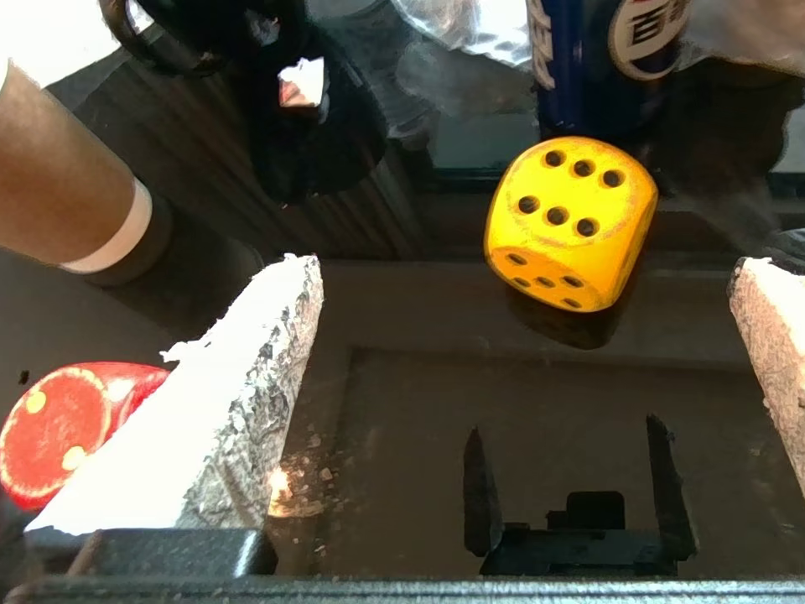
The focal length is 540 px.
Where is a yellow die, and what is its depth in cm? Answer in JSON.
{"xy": [571, 223], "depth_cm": 19.1}
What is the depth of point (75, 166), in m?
0.24
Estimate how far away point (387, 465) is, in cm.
21.6
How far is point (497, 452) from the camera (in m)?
0.21
